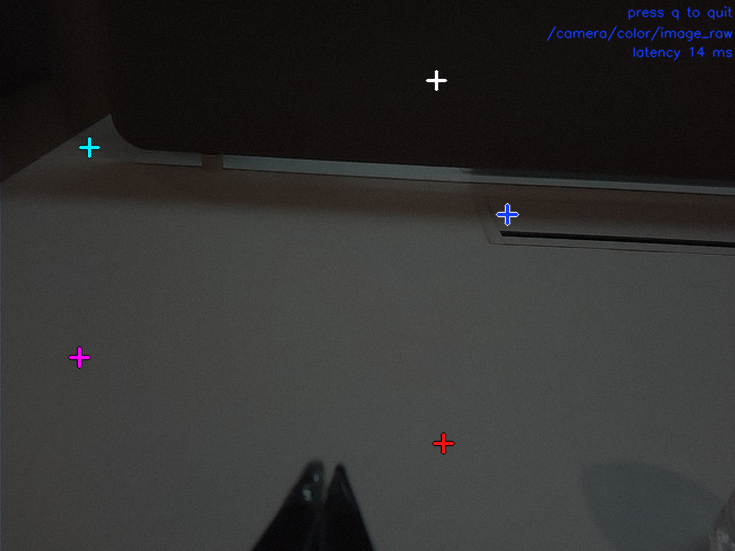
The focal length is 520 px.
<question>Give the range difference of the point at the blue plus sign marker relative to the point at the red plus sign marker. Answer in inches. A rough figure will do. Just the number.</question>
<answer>10</answer>
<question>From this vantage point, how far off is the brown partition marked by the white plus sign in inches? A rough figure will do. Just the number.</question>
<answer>21</answer>
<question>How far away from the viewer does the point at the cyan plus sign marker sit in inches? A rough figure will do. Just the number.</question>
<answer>26</answer>
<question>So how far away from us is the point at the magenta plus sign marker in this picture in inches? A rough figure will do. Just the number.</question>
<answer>13</answer>
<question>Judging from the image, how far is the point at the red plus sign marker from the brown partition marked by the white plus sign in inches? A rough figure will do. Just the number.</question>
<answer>15</answer>
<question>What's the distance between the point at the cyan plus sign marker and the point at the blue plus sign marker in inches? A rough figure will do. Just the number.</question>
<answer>21</answer>
